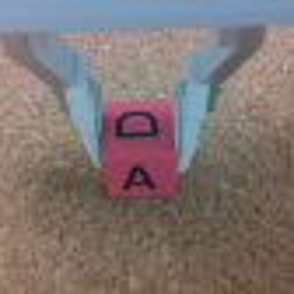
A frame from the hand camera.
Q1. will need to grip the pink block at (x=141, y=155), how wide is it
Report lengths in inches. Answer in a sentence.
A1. To grasp the pink block at (x=141, y=155), the gripper must open about 1.3 in.

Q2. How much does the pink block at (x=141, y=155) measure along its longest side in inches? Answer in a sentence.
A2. The longest side of the pink block at (x=141, y=155) is approximately 1.9 in.

